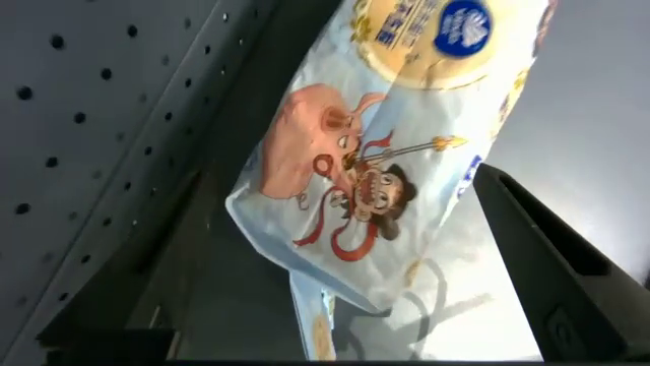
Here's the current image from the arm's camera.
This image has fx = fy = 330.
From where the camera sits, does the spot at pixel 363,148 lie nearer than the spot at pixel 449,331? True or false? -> True.
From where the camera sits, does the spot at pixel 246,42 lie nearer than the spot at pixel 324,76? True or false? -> False.
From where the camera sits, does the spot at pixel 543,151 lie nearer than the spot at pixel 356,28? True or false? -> False.
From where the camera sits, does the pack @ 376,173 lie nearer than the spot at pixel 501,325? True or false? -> True.
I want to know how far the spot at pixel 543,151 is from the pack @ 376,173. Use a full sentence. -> The distance from the spot at pixel 543,151 to the pack @ 376,173 is 14.3 cm.
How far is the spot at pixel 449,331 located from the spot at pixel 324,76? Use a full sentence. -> Between the spot at pixel 449,331 and the spot at pixel 324,76, the distance is 16.3 cm.
